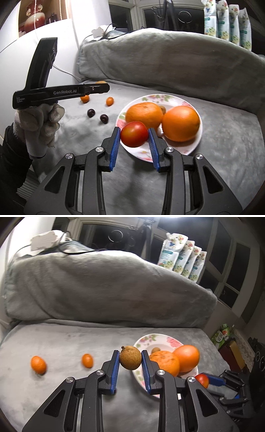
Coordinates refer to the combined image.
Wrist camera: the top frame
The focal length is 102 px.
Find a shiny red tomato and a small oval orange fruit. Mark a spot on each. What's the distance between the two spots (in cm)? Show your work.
Shiny red tomato: at (134, 136), depth ≈ 11.3 cm
Small oval orange fruit: at (109, 101), depth ≈ 30.7 cm
Offset in the image plane ≈ 8.5 cm
Depth offset = 30.7 - 11.3 = 19.4 cm
Total distance = sqrt(offset in the image plane^2 + depth offset^2) = sqrt(8.5^2 + 19.4^2) = 21.2 cm
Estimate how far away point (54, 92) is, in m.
0.098
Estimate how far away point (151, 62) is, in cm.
28.7
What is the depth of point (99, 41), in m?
0.358
